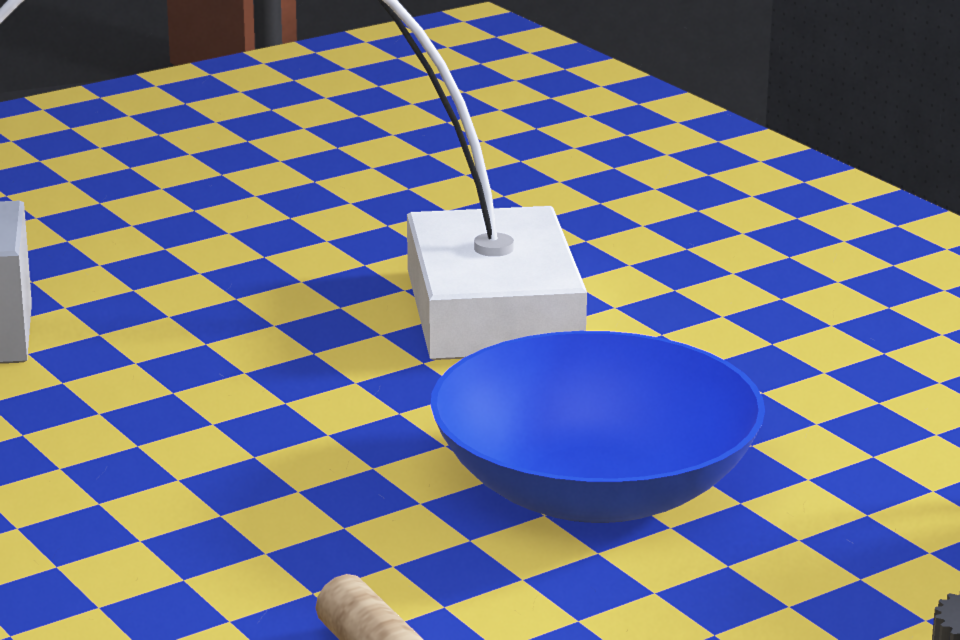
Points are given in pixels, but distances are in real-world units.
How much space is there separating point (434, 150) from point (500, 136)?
49 mm

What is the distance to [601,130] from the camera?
1.637 m

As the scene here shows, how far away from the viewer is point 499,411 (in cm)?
123.3

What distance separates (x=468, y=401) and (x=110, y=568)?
0.196 metres

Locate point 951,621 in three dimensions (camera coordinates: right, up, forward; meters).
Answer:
(0.196, -0.125, 1.050)

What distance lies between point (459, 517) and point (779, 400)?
7.97 inches

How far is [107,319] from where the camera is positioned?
1.372 m

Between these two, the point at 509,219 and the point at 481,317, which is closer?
the point at 481,317

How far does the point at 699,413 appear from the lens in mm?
1227

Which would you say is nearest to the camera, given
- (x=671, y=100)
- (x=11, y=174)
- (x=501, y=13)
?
(x=11, y=174)

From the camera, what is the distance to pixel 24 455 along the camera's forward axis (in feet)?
4.034

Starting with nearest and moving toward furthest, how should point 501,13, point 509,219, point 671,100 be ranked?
1. point 509,219
2. point 671,100
3. point 501,13

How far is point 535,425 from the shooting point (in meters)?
1.239

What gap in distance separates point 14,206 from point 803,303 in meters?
0.432

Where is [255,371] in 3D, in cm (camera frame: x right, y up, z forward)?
(-11.7, -2.7, 131.5)

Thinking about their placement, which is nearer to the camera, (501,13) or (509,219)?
(509,219)

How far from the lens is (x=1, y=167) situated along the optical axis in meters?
1.574

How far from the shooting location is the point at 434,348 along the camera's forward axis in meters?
1.323

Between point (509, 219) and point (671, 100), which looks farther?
point (671, 100)

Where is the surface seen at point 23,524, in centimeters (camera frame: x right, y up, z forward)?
(-21.1, -9.4, 116.8)

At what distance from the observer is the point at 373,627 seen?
1.044 meters

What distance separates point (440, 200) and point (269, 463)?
0.345 meters

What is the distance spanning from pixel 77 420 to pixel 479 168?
26.1cm
